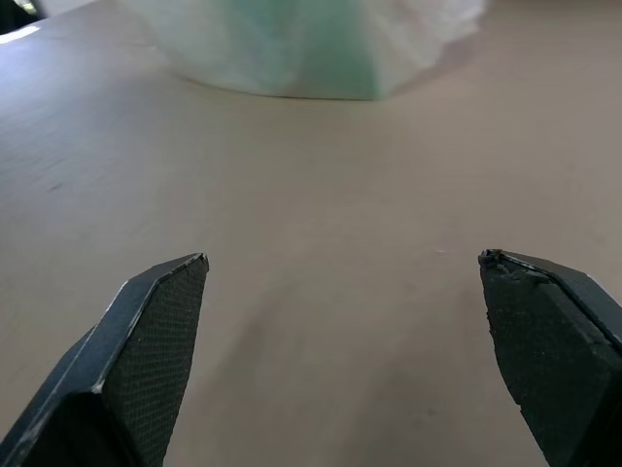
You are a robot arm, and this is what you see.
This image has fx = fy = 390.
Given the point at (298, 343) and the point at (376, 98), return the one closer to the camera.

The point at (298, 343).

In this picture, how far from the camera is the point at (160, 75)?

13.3 inches.

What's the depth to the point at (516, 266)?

3.3 inches.

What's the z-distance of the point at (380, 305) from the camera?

5.0 inches.

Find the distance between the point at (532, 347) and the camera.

3.0 inches.

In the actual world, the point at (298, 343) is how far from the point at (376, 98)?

6.7 inches.

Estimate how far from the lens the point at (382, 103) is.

9.1 inches.

